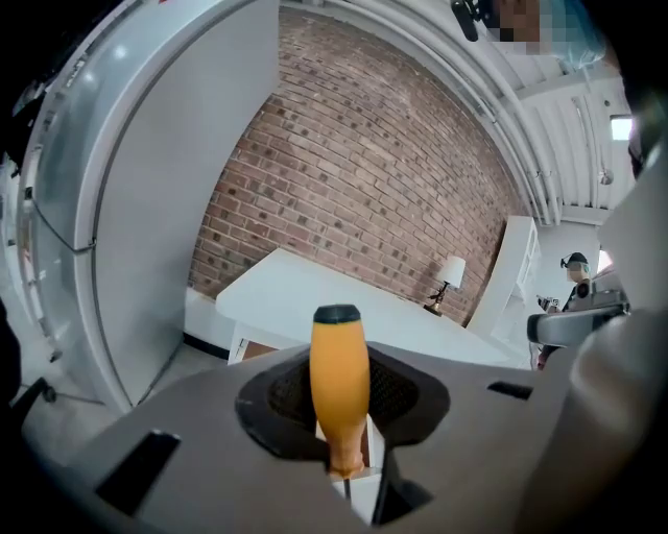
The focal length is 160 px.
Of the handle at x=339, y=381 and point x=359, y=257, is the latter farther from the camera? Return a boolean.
true

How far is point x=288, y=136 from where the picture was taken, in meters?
0.633 meters

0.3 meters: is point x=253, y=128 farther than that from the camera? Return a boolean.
true

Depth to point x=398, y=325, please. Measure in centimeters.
42.0 centimeters

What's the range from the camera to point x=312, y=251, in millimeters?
794 millimeters

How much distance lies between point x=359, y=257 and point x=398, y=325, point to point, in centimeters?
49.4 centimeters

